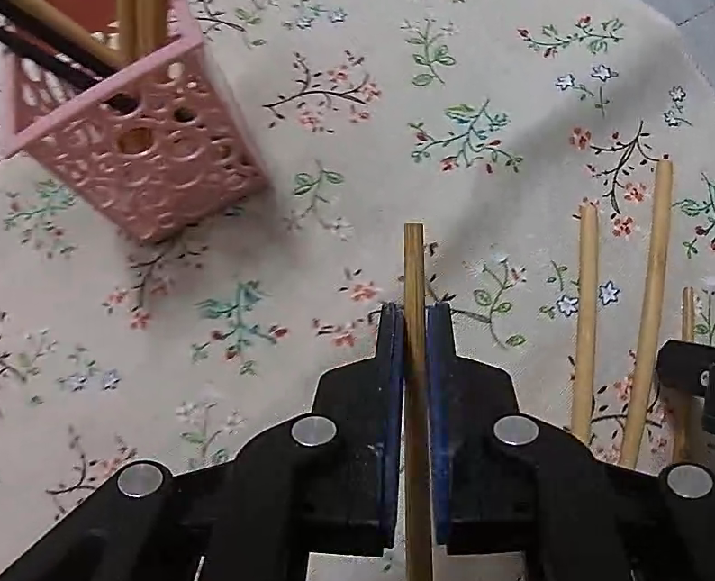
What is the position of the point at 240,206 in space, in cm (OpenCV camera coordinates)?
(-5.3, -3.6, 24.4)

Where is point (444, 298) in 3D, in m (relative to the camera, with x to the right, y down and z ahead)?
(0.035, 0.003, 0.221)

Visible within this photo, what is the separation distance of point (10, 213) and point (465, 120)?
24.2 centimetres

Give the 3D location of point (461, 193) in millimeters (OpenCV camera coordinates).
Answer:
(44, -41, 228)

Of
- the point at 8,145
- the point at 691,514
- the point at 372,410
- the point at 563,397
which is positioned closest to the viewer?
the point at 691,514

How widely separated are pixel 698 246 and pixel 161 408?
24.3 centimetres

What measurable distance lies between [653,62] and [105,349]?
11.50 inches

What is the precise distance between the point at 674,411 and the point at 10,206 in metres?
0.333

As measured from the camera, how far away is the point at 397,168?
0.239 m

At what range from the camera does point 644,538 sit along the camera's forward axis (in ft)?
0.212

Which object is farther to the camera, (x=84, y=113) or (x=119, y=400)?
(x=119, y=400)

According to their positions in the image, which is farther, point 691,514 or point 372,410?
point 372,410

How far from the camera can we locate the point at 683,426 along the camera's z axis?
19.5 centimetres

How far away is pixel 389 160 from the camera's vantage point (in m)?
0.241

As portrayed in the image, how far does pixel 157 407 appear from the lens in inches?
8.78

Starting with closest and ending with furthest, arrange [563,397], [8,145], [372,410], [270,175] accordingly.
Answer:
1. [372,410]
2. [8,145]
3. [563,397]
4. [270,175]

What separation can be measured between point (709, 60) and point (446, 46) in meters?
0.480

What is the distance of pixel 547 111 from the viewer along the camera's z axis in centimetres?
22.7

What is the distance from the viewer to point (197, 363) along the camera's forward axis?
0.742 feet

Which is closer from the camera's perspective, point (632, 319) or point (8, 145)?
point (8, 145)

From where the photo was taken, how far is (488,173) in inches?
8.90

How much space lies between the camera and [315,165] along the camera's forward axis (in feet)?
0.801

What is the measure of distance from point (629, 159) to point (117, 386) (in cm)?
25.2
